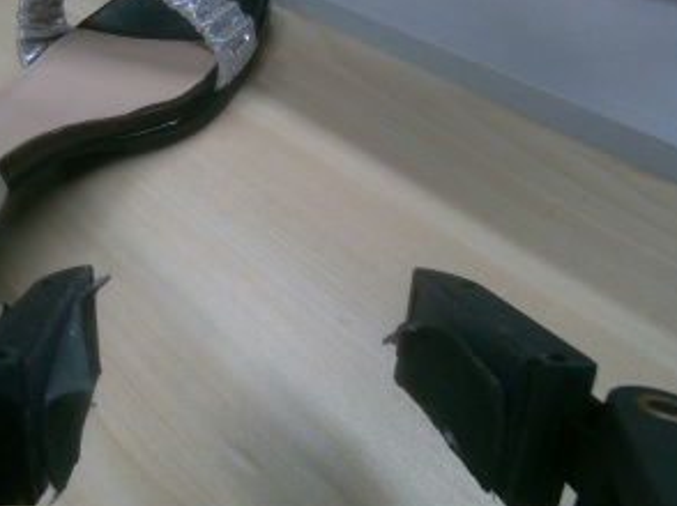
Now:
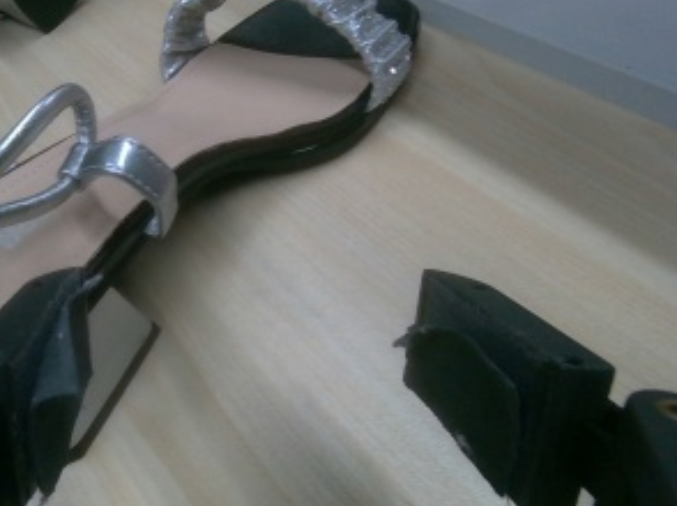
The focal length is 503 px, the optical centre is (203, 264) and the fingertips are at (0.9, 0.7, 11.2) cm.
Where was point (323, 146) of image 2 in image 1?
[176, 125]
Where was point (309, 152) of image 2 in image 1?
[160, 132]
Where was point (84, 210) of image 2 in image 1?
out of view
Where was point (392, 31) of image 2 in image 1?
[234, 11]
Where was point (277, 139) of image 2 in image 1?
[127, 119]
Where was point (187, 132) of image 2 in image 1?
[35, 115]
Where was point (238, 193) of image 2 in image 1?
[97, 173]
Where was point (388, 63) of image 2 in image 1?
[228, 42]
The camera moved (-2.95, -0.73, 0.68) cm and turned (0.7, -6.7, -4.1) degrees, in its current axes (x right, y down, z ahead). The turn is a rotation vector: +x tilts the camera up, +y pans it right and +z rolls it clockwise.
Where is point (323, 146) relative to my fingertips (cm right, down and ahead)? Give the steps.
Match in image 1: (176, 125)
Lens distortion: small
Without the rotation = (176, 125) rotated by (-0.7, 6.7, 4.1) degrees = (245, 132)
Shift in x = 245 - 323 = -78 px
Pixels from centre = 245 - 203 = 42 px
Depth = (focal length · move right - pixels from centre · move ahead) / shift = (503 · (-2.95) - 42 · 0.68) / (-78) = (-1483.85 - 28.56) / (-78) = -1512.41 / (-78) = 19.4 cm
Right of the camera = (x - centre x) · depth / focal length = (323 - 203) · 19.4 / 503 = 4.6 cm
Down from the camera = (y - centre y) · depth / focal length = (146 - 264) · 19.4 / 503 = -4.6 cm
From the fingertips = (right, down, depth) - fingertips = (4.6, -4.6, 19.4) - (0.9, 0.7, 11.2) = (3.7, -5.3, 8.2) cm
Between the fingers? no
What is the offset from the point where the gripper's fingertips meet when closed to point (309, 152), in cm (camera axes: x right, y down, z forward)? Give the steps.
Match in image 1: (160, 132)
Lens distortion: small
Without the rotation = (160, 132) rotated by (-0.7, 6.7, 4.1) degrees = (228, 138)
Shift in x = 228 - 309 = -81 px
Pixels from centre = 228 - 203 = 25 px
Depth = (focal length · move right - pixels from centre · move ahead) / shift = (503 · (-2.95) - 25 · 0.68) / (-81) = (-1483.85 - 17) / (-81) = -1500.85 / (-81) = 18.5 cm
Right of the camera = (x - centre x) · depth / focal length = (309 - 203) · 18.5 / 503 = 3.9 cm
Down from the camera = (y - centre y) · depth / focal length = (152 - 264) · 18.5 / 503 = -4.1 cm
From the fingertips = (right, down, depth) - fingertips = (3.9, -4.1, 18.5) - (0.9, 0.7, 11.2) = (3.0, -4.8, 7.3) cm
Between the fingers? no
